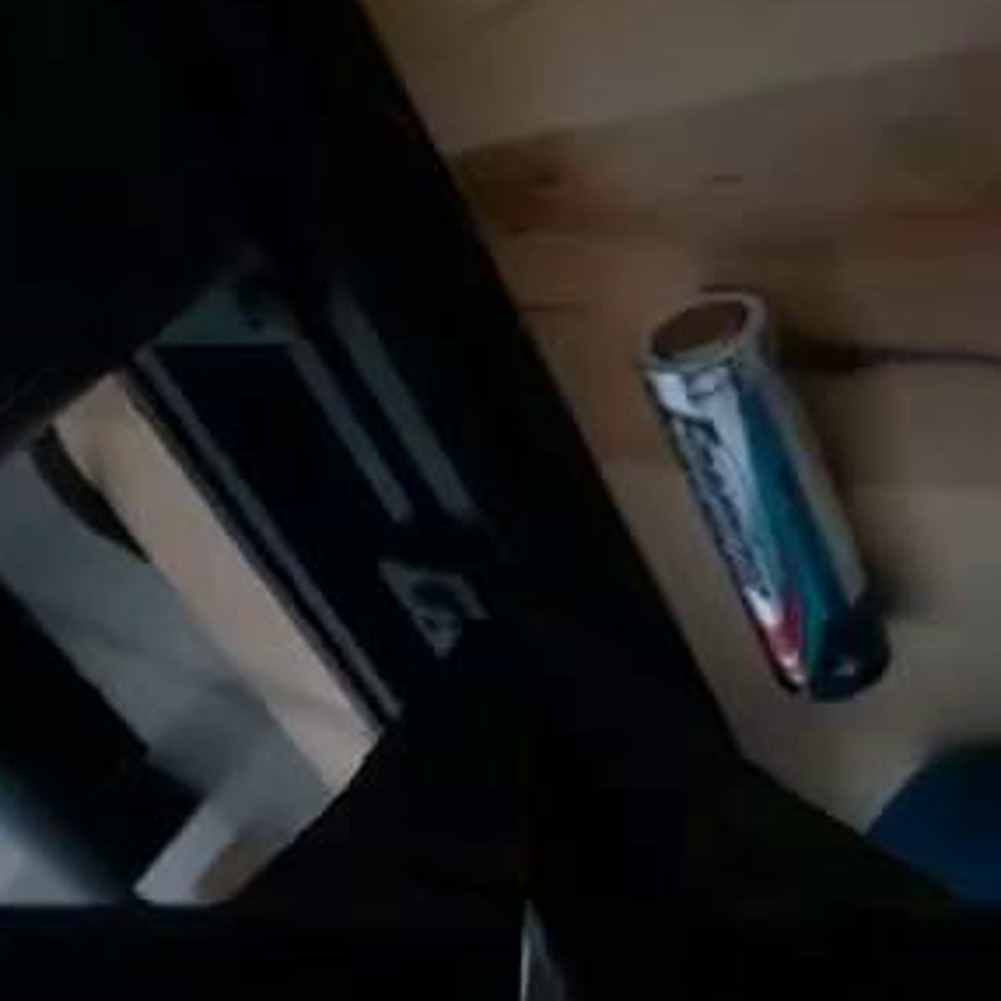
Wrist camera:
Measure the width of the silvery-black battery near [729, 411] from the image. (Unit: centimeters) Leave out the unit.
1.3

